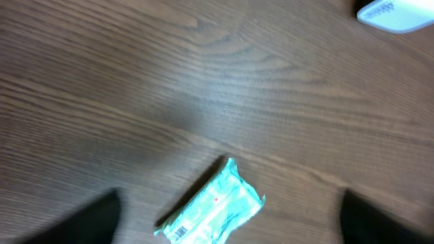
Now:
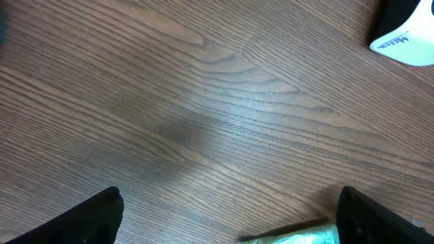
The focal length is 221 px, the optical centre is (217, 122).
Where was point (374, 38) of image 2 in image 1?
[361, 7]
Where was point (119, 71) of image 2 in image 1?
[115, 63]
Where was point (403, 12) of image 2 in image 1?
out of view
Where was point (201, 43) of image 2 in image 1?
[196, 25]
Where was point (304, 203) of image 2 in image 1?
[307, 171]
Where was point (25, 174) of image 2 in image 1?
[31, 180]
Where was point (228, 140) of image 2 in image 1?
[232, 121]
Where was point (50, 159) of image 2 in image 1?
[55, 161]
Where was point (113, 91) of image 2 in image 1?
[112, 84]
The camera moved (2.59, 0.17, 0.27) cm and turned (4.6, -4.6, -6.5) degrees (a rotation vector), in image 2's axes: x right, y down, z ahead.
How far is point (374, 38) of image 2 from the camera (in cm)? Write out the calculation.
Match in image 1: (361, 7)
Lens distortion: small
Corrected for the turn = (361, 7) rotated by (-4.6, 4.6, 6.5) degrees = (394, 41)
Shift in x = 394 - 374 = 20 px
Pixels from centre = 394 - 217 = 177 px
Depth = (focal length · move right - pixels from centre · move ahead) / shift = (221 · 2.59 - 177 · 0.27) / 20 = (572.39 - 47.79) / 20 = 524.6 / 20 = 26.2 cm
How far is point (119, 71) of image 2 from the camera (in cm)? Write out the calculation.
Match in image 1: (115, 63)
Lens distortion: small
Corrected for the turn = (115, 63) rotated by (-4.6, 4.6, 6.5) degrees = (143, 74)
Shift in x = 143 - 119 = 24 px
Pixels from centre = 143 - 217 = -74 px
Depth = (focal length · move right - pixels from centre · move ahead) / shift = (221 · 2.59 - (-74) · 0.27) / 24 = (572.39 - (-19.98)) / 24 = 592.37 / 24 = 24.7 cm
